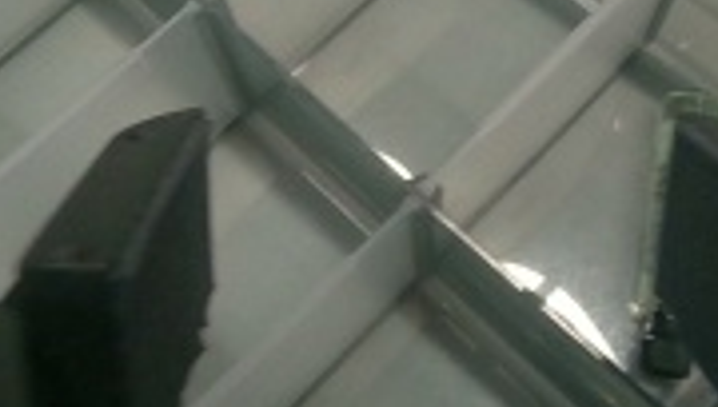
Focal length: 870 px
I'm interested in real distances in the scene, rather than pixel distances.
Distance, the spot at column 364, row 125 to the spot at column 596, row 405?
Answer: 7 centimeters
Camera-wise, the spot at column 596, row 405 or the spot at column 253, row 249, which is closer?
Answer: The spot at column 596, row 405
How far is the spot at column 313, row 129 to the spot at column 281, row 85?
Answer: 1 centimeter
